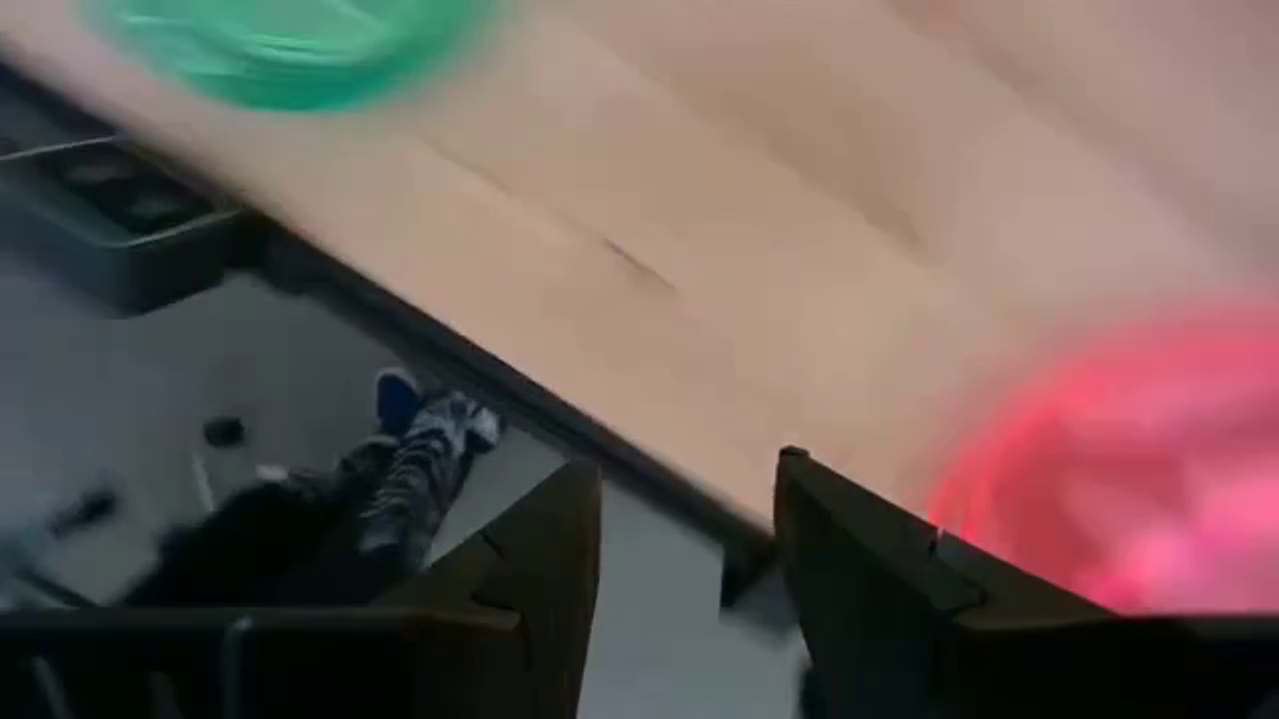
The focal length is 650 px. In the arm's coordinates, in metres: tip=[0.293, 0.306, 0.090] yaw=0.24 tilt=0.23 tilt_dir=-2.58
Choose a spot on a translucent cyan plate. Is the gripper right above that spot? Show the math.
Translucent cyan plate: at (268, 52)
Where the gripper would land: (741, 285)
Offset right in the image ≈ -0.154 m
Offset up in the image ≈ 0.066 m
Image right, in the arm's axes = (cos(yaw), sin(yaw)) = (cos(0.24), sin(0.24)) = (0.971, 0.238)
Image up, in the arm's axes = (-sin(yaw), cos(yaw)) = (-0.238, 0.971)
Move = offset right · image right + offset up · image up = -0.154 · (0.971, 0.238) + 0.066 · (-0.238, 0.971) = (-0.165, 0.027) m
Target = tip + move = (0.293, 0.306) + (-0.165, 0.027) = (0.128, 0.333) m
Distance to move = √((-0.165)² + 0.027²) = 0.167 m
Lined up (within 0.02 m)? 0.167 ≥ 0.02, so no
